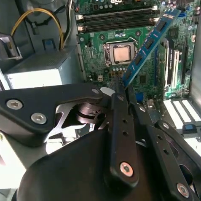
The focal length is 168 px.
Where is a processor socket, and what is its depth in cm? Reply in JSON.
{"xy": [120, 54], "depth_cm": 36.1}
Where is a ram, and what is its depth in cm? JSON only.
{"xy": [148, 42], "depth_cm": 15.9}
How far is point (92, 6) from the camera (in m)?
0.321
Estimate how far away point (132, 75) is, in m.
0.155
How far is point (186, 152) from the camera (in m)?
0.100
